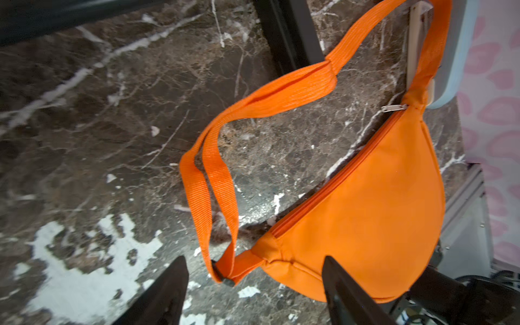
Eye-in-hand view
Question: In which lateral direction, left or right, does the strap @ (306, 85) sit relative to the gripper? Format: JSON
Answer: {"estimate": "right"}

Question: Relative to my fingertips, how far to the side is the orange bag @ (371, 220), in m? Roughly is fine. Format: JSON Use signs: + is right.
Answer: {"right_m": 0.16}

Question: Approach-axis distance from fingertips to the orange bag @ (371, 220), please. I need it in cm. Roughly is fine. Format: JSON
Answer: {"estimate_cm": 12}

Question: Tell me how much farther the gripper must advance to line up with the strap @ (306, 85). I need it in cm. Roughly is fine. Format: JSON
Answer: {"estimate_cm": 13}

